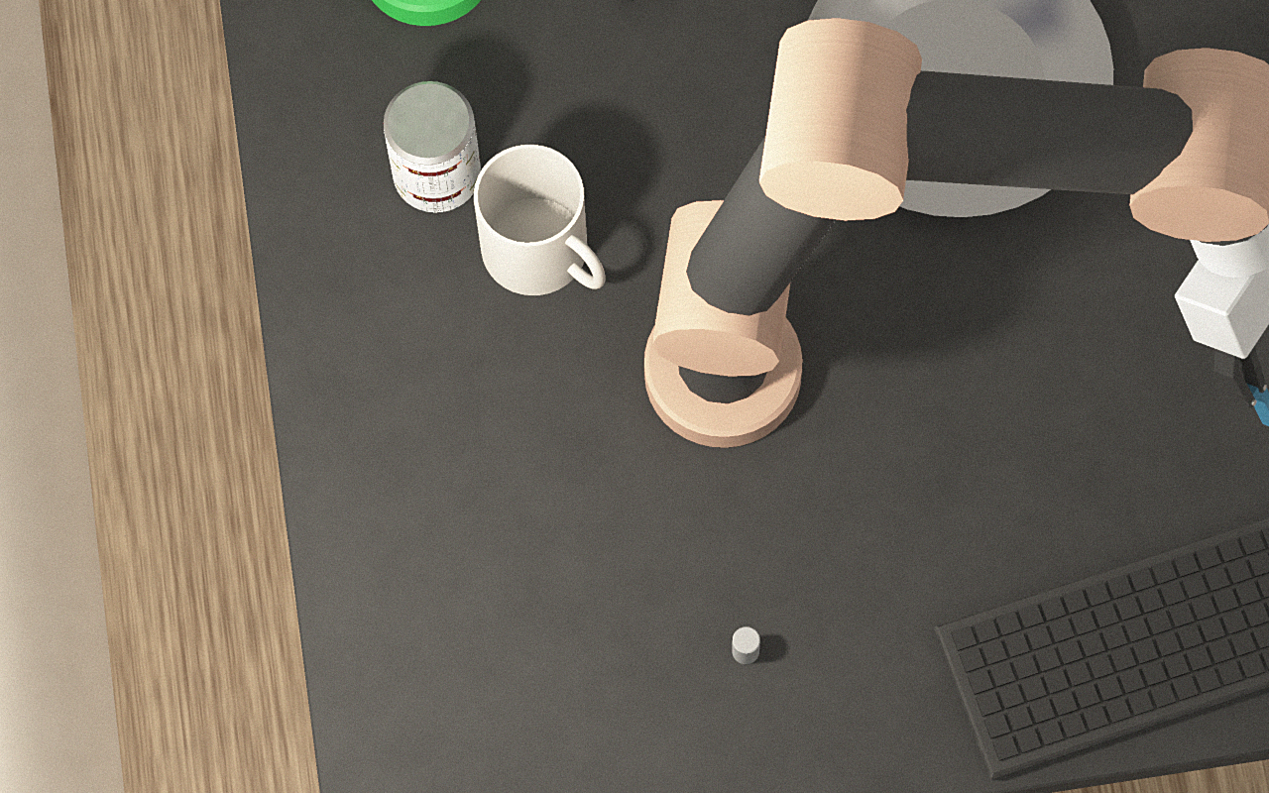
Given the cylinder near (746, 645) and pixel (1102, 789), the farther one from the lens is pixel (1102, 789).
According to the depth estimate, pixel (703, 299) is 2.8 m from the camera.
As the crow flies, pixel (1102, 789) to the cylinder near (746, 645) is 1.0 m.
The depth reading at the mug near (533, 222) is 3.1 m.
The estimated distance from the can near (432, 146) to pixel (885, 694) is 0.6 m.
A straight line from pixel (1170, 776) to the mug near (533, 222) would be 1.1 m long.
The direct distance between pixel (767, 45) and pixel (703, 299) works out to 0.4 m.
